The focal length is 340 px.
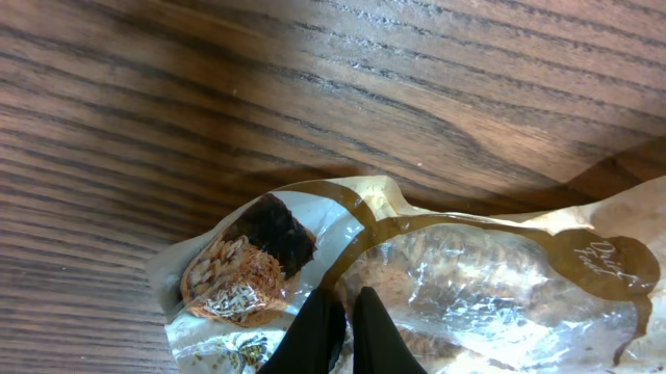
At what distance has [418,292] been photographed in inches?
3.96

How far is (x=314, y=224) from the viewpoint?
9.1 cm

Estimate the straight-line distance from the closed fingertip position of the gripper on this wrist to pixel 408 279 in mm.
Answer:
24

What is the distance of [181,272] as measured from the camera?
3.66 inches

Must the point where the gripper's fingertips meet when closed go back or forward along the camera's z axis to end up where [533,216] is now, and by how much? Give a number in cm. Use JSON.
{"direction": "forward", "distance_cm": 1.7}

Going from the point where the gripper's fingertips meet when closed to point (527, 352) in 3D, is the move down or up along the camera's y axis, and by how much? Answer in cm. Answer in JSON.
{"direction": "down", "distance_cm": 2.1}

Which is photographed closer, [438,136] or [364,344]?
[364,344]

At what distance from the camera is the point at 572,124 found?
0.356ft

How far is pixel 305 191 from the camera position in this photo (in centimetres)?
9.2

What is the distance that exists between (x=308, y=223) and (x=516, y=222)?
0.070 metres

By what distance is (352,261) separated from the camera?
94mm

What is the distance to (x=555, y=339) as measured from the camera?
0.109 m

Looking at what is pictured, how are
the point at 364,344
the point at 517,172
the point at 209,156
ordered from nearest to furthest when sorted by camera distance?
the point at 364,344 → the point at 209,156 → the point at 517,172

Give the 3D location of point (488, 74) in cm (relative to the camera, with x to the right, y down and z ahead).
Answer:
(4.4, -3.3, 9.7)

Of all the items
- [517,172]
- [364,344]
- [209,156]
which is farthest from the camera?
[517,172]

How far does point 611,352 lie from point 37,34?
0.599 feet

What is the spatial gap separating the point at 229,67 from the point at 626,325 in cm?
14.3

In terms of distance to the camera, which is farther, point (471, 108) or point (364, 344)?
point (471, 108)

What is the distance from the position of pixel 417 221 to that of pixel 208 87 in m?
0.069

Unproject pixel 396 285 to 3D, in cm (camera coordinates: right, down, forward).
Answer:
(1.8, 2.8, 9.9)

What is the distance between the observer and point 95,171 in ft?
0.281

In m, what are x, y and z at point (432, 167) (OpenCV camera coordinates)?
(0.030, -0.006, 0.104)

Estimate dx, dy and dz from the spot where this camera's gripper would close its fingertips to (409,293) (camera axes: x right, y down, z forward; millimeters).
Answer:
(23, -2, 5)

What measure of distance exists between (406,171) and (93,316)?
10.3cm

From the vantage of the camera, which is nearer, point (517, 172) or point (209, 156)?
point (209, 156)

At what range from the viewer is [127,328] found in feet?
0.337
